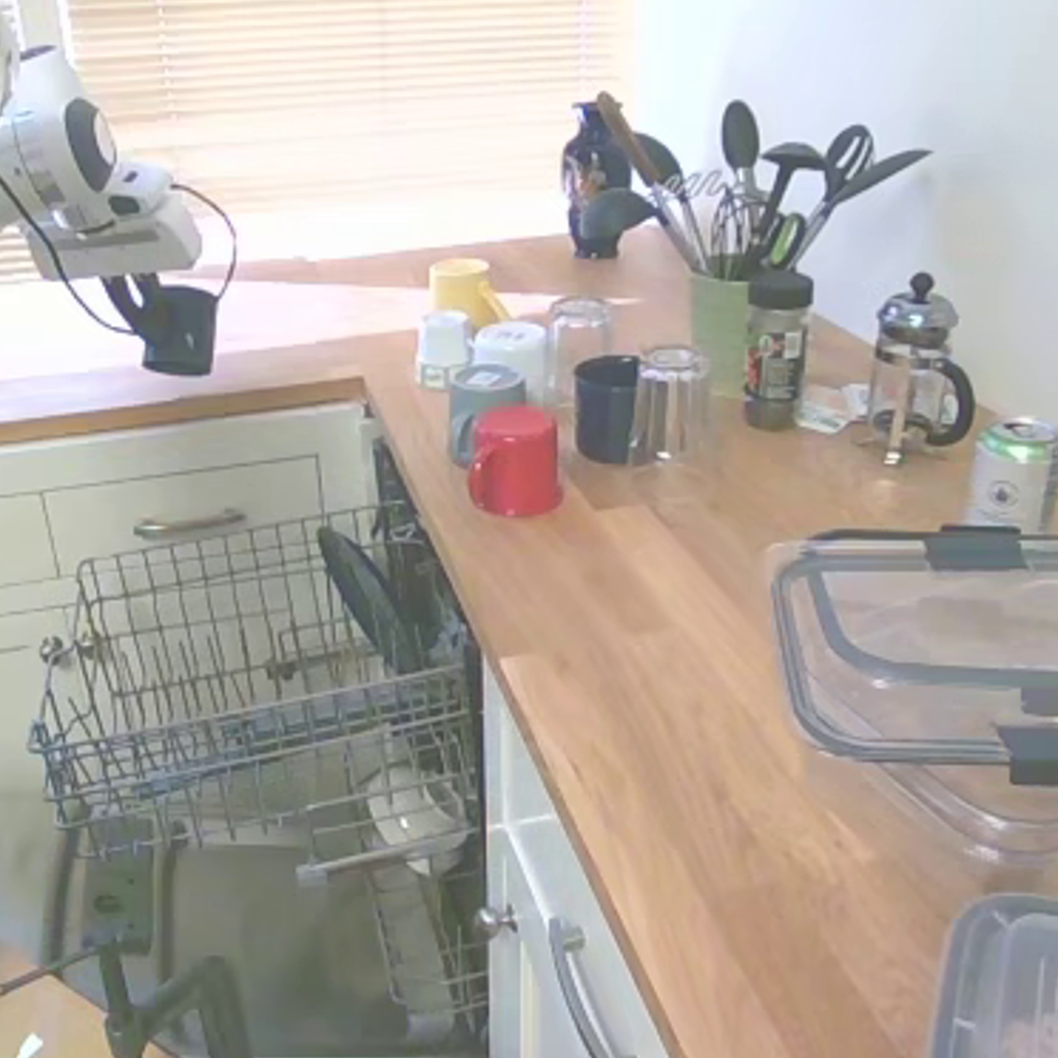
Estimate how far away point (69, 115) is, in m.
1.041
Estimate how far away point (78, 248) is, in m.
1.227
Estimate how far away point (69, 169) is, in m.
1.038
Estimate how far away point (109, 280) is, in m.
1.256
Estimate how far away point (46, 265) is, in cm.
125.4
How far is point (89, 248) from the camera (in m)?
1.223
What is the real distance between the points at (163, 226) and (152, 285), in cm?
11.1
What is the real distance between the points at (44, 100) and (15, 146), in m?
0.056
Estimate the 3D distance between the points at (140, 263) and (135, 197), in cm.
9.1
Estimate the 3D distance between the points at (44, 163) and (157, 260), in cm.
20.1
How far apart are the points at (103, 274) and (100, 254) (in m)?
0.034
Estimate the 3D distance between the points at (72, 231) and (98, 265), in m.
0.046
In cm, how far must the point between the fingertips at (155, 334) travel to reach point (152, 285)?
7.2
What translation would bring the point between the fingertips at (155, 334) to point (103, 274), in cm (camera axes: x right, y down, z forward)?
-4.4, -6.3, -5.9
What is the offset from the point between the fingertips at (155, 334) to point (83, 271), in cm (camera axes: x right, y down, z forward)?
-6.5, -6.5, -6.5
